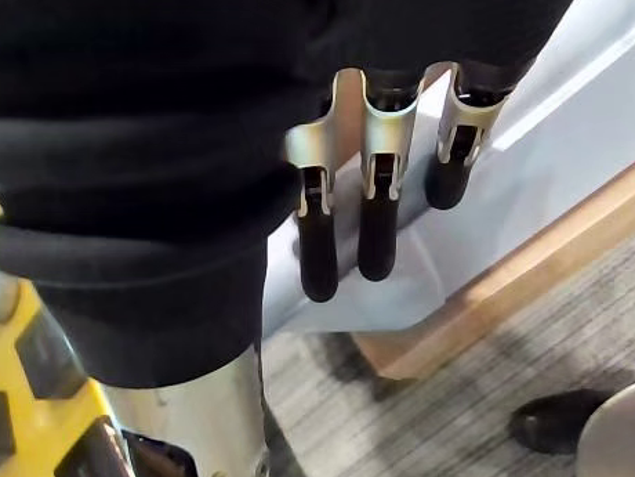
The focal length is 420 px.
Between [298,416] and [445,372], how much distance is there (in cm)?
25.0

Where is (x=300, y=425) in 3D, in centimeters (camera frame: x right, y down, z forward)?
(-2.8, 30.6, 65.8)

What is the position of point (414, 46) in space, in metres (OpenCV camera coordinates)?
(0.015, -0.030, 0.069)

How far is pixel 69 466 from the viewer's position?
1.582ft

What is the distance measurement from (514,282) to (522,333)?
0.157 meters

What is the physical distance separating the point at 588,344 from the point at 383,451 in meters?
0.312

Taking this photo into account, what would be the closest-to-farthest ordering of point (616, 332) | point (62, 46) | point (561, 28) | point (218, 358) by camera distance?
point (62, 46)
point (218, 358)
point (561, 28)
point (616, 332)

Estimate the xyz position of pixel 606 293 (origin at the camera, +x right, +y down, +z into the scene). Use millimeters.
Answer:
(367, 70, 527)

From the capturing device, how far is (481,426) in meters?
0.539

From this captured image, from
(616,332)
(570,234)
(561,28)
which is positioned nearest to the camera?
(561,28)

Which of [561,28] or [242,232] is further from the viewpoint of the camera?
[561,28]

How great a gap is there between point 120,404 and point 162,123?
0.135 feet

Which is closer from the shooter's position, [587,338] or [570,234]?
[570,234]

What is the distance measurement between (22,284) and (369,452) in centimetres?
63.7

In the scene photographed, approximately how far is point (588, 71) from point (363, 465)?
0.574m

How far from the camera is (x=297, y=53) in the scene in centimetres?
5.4

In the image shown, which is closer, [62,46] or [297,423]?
[62,46]

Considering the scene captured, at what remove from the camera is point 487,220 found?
280 mm

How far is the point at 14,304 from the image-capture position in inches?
27.21

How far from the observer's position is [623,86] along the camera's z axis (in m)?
0.225

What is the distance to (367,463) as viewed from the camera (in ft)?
1.938

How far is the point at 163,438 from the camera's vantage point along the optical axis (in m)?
0.061

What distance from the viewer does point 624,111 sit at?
0.857ft
